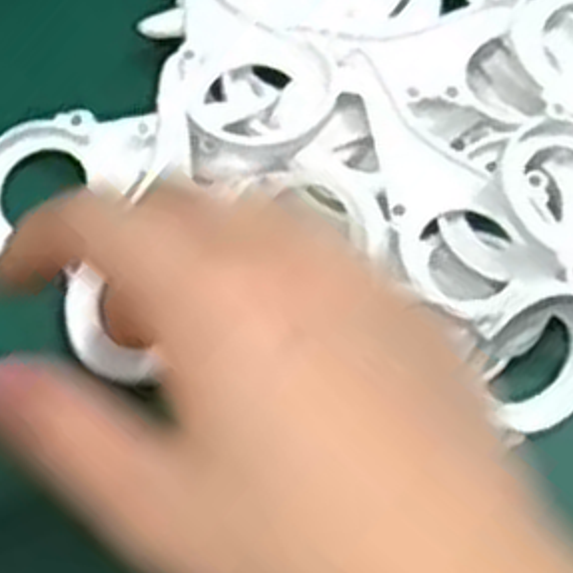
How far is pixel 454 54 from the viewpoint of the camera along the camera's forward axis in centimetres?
44.9

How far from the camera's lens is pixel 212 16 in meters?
0.454

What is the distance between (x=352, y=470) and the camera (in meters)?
0.271

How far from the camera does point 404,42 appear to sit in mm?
449

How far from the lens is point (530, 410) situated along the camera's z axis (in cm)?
42.7

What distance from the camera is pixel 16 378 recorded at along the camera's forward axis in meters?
0.306

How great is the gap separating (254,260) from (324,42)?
16.9 centimetres

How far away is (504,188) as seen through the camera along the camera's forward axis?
41.9 centimetres

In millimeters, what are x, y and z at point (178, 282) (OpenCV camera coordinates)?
(-21, -1, 289)

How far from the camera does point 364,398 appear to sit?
27.6cm

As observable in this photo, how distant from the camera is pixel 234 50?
17.67 inches

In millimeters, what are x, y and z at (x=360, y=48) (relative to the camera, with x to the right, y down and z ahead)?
(22, -72, 446)

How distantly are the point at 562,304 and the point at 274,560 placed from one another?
182 mm

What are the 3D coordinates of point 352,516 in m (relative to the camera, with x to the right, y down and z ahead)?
(0.012, 0.041, 0.269)

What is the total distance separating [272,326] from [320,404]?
0.058 ft
